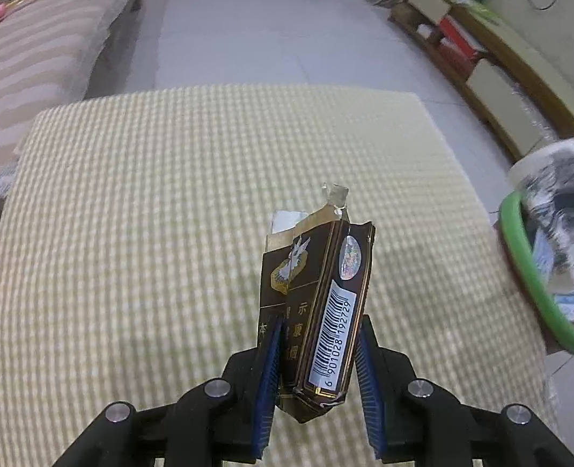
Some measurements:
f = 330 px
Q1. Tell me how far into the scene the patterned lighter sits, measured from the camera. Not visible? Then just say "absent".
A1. absent

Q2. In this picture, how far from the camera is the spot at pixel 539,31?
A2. 106.5 centimeters

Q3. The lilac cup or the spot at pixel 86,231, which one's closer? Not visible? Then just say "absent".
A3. absent

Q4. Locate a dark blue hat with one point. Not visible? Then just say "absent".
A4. absent

